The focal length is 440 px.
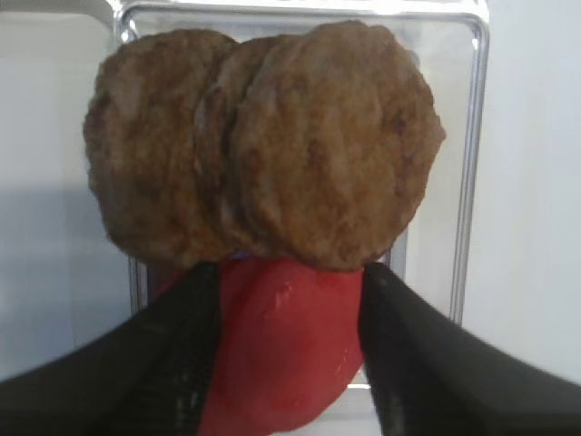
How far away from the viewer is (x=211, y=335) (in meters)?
0.109

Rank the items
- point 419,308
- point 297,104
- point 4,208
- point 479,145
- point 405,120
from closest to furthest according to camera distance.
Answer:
1. point 419,308
2. point 297,104
3. point 405,120
4. point 4,208
5. point 479,145

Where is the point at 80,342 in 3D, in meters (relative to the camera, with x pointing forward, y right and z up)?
(0.219, -0.104, -0.068)

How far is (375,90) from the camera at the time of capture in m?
0.158

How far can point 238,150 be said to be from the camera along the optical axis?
0.138m

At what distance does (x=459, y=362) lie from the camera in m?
0.070

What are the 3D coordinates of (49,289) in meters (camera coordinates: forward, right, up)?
(0.212, -0.116, -0.040)

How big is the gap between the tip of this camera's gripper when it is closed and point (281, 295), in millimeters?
71

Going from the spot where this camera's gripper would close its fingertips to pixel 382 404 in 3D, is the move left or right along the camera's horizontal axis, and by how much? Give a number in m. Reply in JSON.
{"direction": "right", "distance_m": 0.020}

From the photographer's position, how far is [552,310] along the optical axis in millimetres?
250

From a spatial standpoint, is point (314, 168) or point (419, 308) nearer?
point (419, 308)

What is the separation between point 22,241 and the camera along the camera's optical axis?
207mm

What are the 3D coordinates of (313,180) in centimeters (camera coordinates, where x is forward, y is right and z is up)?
(15.0, 0.7, 0.8)

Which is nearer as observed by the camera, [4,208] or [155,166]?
[155,166]

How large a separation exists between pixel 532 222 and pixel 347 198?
0.434ft

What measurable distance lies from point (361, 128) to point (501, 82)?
0.346 ft

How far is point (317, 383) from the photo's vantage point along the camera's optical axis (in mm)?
208

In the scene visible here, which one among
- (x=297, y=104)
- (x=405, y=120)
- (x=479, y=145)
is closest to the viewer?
(x=297, y=104)

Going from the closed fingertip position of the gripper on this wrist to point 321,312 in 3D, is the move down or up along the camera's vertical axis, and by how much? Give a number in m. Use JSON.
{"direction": "down", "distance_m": 0.025}

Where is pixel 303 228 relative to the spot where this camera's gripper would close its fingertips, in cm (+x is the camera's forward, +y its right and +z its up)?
(2.9, 0.4, 1.7)

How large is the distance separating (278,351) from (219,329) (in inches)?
3.23

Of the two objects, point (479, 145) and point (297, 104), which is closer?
point (297, 104)

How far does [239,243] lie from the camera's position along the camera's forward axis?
17.1 cm

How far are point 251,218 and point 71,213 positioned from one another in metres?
0.107

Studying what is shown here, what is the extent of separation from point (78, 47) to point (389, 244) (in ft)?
0.517

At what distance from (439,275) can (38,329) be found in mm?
203

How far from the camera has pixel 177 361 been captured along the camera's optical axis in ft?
0.265
